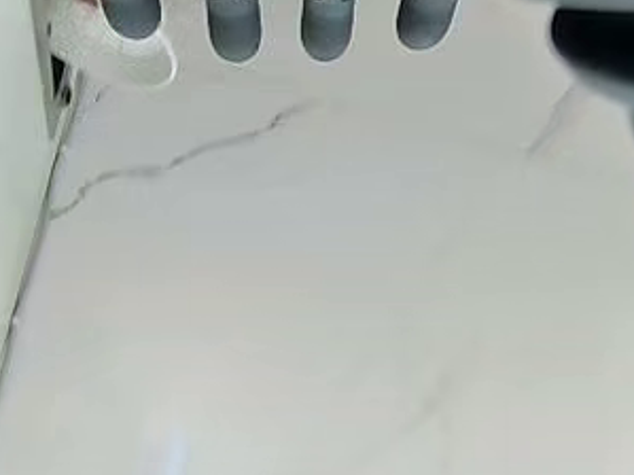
the depth at point (323, 43)? A rough figure will do. Answer in a sentence.
The estimated depth of point (323, 43) from the camera is 7 in.

I'd like the distance from the camera to point (539, 247). A rough figure will do. Answer in a sentence.
Point (539, 247) lies at roughly 28 in from the camera.

Quick one: depth of point (501, 51)? A rough figure will do. Answer in a sentence.
The picture puts point (501, 51) at a depth of 29 in.

Point (346, 251) or point (622, 73): which one is nearer the camera? Answer in a sentence.
Measured from the camera, the closer of point (346, 251) and point (622, 73) is point (622, 73).

What's the distance between point (539, 247) and point (467, 367)? A rough figure will do. Answer in a sentence.
A string stretched from point (539, 247) to point (467, 367) would measure 6 in.

